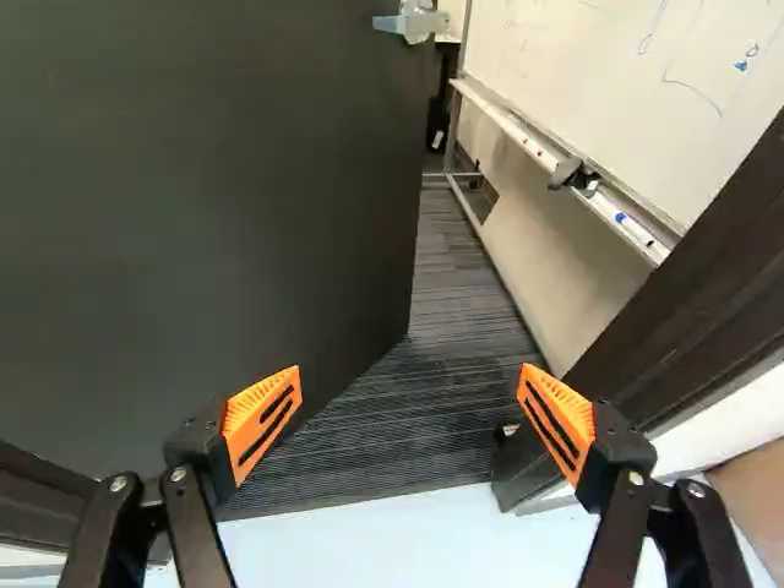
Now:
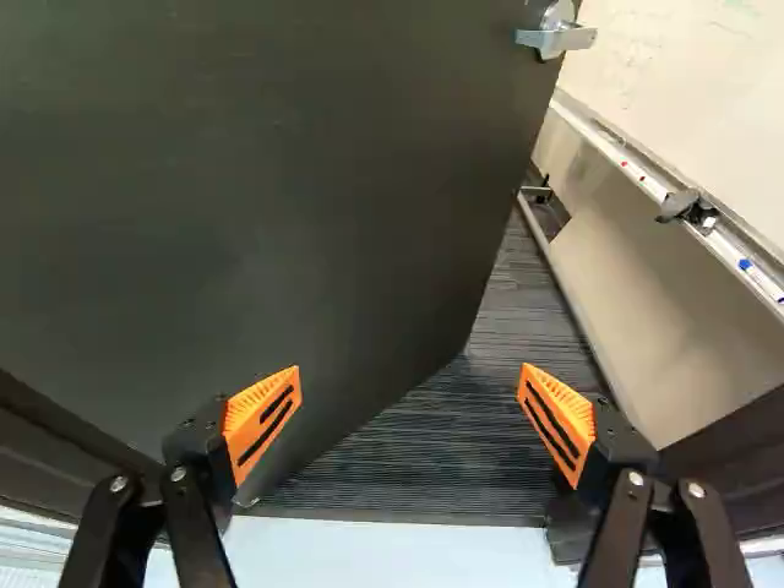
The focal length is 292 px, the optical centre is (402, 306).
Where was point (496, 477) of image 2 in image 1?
[445, 443]
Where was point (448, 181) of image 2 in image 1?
[343, 164]
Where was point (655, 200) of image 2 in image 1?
[549, 170]
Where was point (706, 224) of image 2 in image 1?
[589, 187]
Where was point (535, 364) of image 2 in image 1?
[476, 336]
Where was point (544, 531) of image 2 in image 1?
[489, 484]
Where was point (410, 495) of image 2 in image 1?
[365, 475]
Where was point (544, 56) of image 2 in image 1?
[411, 42]
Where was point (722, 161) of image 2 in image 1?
[597, 129]
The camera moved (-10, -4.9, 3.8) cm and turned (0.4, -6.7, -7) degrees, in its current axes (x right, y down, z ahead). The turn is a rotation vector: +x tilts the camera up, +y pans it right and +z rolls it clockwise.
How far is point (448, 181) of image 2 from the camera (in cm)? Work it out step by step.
Same point in image 1: (343, 164)
Lens distortion: small
Corrected for the turn = (343, 164) rotated by (-0.4, 6.7, 7) degrees = (395, 164)
Disparity in x = 395 − 448 = -53 px
Pixels from centre = 395 − 402 = -7 px
Depth = (focal length × move right − pixels from centre × move ahead) / disparity = (292 × (-10) − (-7) × 3.8) / (-53) = (-2920 − (-26.6)) / (-53) = -2893.4 / (-53) = 54.6 cm
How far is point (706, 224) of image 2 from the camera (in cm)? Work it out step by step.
Same point in image 1: (589, 187)
Lens distortion: too large to triangulate
Depth ≈ 69.7 cm
